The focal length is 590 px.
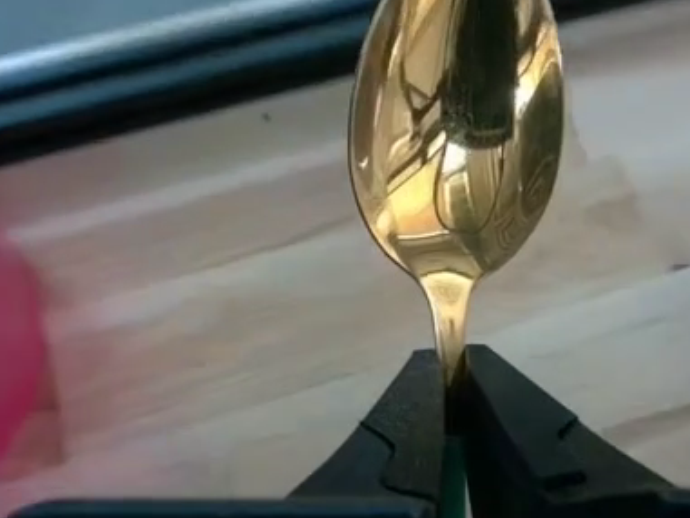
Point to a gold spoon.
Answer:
(459,111)

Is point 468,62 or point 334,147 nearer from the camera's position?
point 468,62

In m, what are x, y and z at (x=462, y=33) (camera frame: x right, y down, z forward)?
(0.021, -0.039, 0.102)

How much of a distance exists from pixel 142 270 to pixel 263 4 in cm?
9.4

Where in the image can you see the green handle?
(450, 500)

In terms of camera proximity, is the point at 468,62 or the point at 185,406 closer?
the point at 468,62

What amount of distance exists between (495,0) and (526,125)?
0.02 metres

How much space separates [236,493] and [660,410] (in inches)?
4.57

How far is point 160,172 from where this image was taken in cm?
18.4

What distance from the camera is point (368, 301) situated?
168mm

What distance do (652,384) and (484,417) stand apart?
0.342 ft

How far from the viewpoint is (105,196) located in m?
0.18

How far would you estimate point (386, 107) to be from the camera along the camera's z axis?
10.4 cm

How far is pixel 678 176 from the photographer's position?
174 millimetres

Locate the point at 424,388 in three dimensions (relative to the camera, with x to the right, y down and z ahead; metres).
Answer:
(0.012, 0.019, 0.086)

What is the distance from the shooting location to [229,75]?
189 mm

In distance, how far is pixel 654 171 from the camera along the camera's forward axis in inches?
6.89

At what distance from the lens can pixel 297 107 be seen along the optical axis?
7.44 inches

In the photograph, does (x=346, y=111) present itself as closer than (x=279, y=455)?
No
